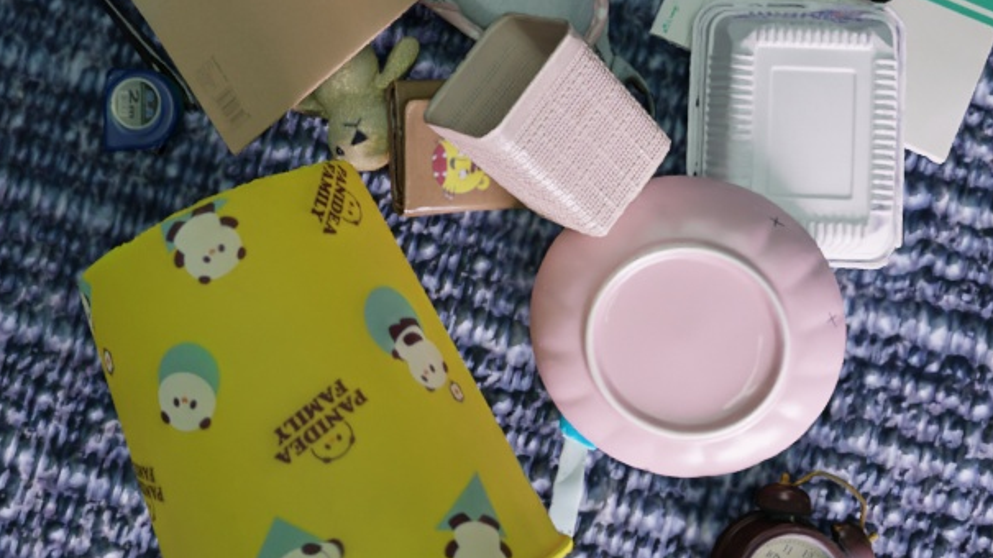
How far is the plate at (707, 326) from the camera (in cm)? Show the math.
Opposite edges: (530, 331), (846, 331)
Real size ≈ 19.5 cm
Apparent size = 846 − 530 = 316 px
Focal length ≈ 1510 px
Depth = focal length × real size / apparent size = 1510 × 19.5 / 316 = 93.2 cm
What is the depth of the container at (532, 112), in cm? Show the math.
Opposite edges: (468, 53), (639, 193)
Real size ≈ 13.5 cm
Apparent size = √((639 − 468)² + (193 − 53)²) = 221 px
Depth = focal length × real size / apparent size = 1510 × 13.5 / 221 = 92.2 cm
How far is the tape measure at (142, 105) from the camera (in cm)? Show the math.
Opposite edges: (141, 67), (141, 151)
Real size ≈ 5.7 cm
Apparent size = 151 − 67 = 84 px
Depth = focal length × real size / apparent size = 1510 × 5.7 / 84 = 102.5 cm
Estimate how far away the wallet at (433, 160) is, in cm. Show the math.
Opposite edges: (439, 80), (439, 214)
Real size ≈ 8.6 cm
Apparent size = 214 − 80 = 134 px
Depth = focal length × real size / apparent size = 1510 × 8.6 / 134 = 96.9 cm
